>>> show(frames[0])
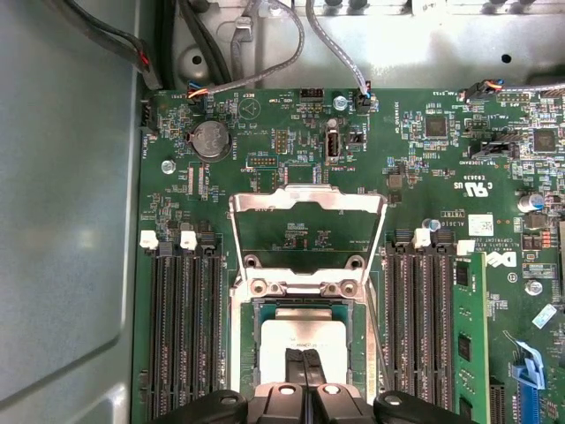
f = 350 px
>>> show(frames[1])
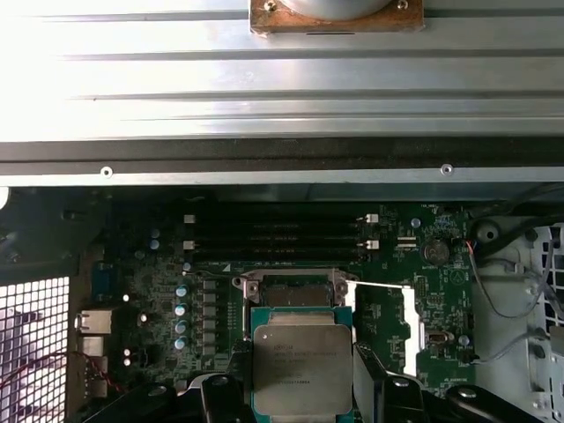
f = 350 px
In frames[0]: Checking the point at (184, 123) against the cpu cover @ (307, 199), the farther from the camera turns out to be the point at (184, 123).
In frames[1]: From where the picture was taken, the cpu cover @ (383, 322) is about 28.0 cm away.
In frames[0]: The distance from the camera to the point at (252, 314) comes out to 18.5 cm.
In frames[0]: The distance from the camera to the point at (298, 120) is 19.3 cm.
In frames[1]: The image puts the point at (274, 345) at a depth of 14.6 cm.
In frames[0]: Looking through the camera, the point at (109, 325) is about 16.8 cm away.
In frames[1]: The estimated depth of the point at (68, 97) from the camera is 32.1 cm.
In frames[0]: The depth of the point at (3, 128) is 10.6 cm.
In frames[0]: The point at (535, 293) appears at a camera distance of 18.0 cm.
